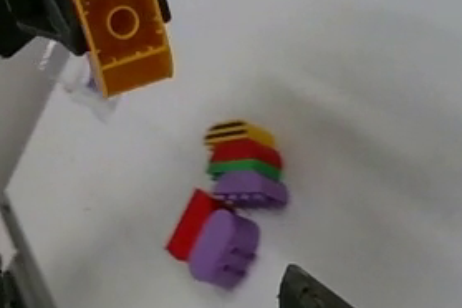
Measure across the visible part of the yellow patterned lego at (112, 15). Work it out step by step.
True span ~ 3.2 cm
Endpoints: (83, 25), (157, 2)
Span in the image = sqrt((157 - 83)**2 + (25 - 2)**2) = 77 px
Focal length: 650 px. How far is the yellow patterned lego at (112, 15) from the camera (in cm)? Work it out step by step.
Distance = focal length * true span / span in the image = 650 * 3.2 / 77 = 27.0 cm
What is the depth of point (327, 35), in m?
0.544
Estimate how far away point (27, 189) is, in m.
1.014
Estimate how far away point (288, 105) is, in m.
0.557
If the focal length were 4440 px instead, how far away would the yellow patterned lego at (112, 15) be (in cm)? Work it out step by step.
Distance = focal length * true span / span in the image = 4440 * 3.2 / 77 = 184.5 cm
